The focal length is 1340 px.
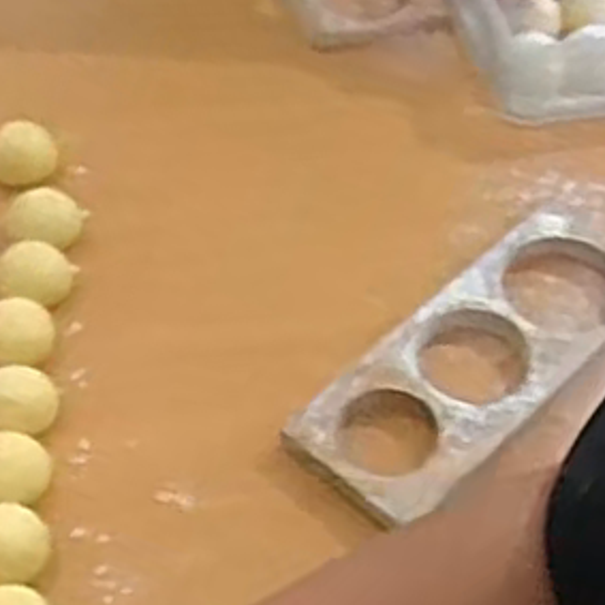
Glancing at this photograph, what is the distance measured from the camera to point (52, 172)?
2.880 ft

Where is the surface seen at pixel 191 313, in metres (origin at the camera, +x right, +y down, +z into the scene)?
(-0.068, 0.007, 0.832)

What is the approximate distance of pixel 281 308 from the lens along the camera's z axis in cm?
84.1

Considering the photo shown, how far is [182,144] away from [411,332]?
0.734 feet

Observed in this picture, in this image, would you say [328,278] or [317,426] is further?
[328,278]

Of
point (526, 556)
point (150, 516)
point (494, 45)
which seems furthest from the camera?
point (494, 45)

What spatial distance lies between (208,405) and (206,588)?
0.388 ft

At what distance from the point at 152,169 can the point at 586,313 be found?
0.30m

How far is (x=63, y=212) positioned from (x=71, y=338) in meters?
0.10

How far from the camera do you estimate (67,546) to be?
2.355ft

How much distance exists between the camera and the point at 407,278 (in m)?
0.86

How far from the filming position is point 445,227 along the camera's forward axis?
0.87 metres

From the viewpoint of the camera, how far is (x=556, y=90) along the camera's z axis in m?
0.93

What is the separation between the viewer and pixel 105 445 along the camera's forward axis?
762 millimetres

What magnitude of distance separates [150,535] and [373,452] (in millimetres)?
131

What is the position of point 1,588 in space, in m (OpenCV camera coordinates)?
(-0.151, 0.144, 0.690)

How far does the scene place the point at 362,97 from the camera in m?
0.94

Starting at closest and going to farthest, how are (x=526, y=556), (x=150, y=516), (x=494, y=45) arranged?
(x=526, y=556), (x=150, y=516), (x=494, y=45)

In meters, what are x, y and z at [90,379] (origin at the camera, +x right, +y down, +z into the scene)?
(-0.122, 0.044, 0.787)

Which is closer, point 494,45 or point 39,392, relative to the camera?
point 39,392

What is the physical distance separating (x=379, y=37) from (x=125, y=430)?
375 mm

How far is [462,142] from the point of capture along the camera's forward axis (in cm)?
92.4

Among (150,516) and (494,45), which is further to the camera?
(494,45)
